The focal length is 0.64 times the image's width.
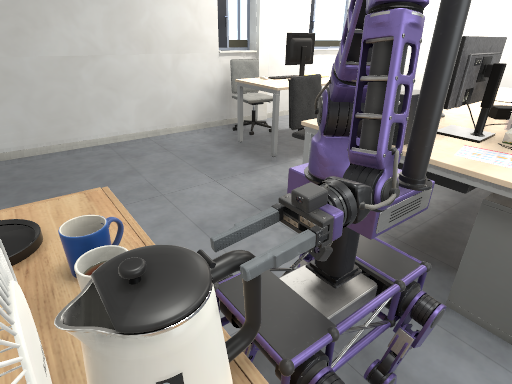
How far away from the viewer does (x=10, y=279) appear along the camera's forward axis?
171 millimetres

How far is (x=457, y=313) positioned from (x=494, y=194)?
609 mm

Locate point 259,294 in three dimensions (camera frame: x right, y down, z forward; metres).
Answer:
(0.004, 0.127, 0.410)

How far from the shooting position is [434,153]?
1.519 m

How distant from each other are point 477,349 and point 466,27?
5418mm

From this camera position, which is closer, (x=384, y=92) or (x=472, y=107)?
(x=384, y=92)

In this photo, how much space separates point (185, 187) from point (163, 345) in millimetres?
2634

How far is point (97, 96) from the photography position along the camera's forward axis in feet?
11.982

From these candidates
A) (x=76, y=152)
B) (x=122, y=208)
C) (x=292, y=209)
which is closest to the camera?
(x=292, y=209)

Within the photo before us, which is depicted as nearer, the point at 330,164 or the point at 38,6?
the point at 330,164

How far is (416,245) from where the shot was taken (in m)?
2.128

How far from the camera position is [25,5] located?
3024 mm

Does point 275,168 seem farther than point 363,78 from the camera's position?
Yes

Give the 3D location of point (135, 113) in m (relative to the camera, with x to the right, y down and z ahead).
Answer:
(-1.446, -0.942, 3.967)

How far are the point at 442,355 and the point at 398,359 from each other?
0.596 m

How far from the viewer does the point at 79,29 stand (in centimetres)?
333.5

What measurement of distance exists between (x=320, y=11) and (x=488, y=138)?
5907mm

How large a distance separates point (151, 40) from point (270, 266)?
4.058m

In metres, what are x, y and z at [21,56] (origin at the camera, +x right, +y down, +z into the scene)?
(-2.225, -1.286, 3.136)

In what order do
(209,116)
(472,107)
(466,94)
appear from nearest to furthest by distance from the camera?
(466,94) < (472,107) < (209,116)

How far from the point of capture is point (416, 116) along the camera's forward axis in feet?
2.359

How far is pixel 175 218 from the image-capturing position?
237.5cm

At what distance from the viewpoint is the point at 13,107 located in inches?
127.49
